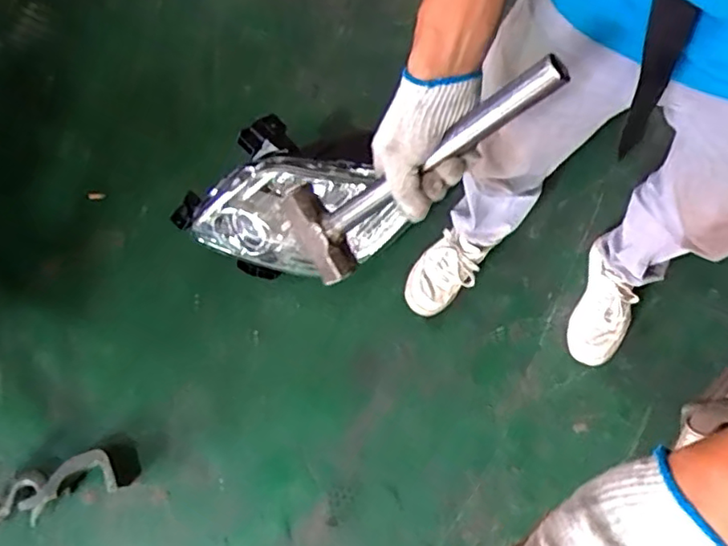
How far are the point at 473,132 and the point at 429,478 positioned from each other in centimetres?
84.4

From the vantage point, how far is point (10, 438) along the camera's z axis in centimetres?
114.1

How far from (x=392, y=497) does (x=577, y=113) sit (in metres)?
0.808

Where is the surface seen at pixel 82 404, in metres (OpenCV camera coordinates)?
(-0.557, 0.259, 1.185)

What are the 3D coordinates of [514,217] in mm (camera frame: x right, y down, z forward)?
(274, -101, 1091)

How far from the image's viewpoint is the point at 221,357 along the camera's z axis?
4.009ft

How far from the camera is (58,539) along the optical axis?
3.700 feet

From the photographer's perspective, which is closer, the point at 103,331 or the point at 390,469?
the point at 390,469

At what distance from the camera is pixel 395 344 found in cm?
127.7

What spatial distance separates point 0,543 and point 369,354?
768mm

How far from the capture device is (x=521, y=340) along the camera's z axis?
1236 mm

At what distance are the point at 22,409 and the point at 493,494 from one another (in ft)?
2.981

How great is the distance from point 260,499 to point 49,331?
0.633m

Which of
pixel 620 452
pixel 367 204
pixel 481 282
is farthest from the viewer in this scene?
pixel 481 282

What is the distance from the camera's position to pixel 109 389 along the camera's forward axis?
46.91 inches

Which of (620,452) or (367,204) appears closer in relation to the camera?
(367,204)

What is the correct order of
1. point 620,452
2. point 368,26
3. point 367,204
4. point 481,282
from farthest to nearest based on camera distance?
1. point 368,26
2. point 481,282
3. point 620,452
4. point 367,204

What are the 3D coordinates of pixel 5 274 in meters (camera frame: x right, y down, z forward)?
(-0.756, 0.003, 1.265)

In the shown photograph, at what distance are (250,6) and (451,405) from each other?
3.357 ft

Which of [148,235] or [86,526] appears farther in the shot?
[148,235]

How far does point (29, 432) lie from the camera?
3.803ft

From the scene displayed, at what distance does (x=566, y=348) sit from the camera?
1.226m

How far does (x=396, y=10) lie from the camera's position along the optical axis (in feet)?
4.933
